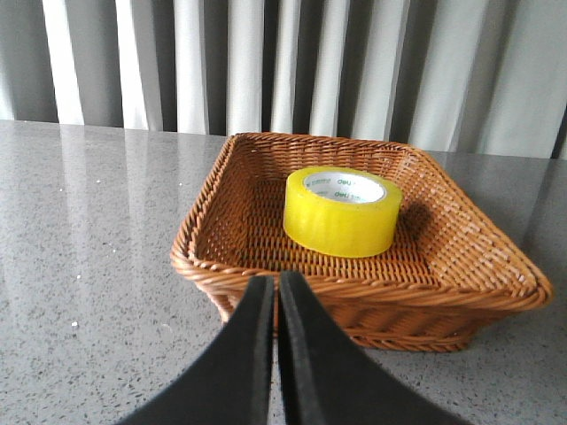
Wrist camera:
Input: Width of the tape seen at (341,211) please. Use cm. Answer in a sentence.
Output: The real width of the tape seen at (341,211) is roughly 10.7 centimetres.
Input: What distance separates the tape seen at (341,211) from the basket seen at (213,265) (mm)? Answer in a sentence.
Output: The basket seen at (213,265) lies at a distance from the tape seen at (341,211) of about 150 millimetres.
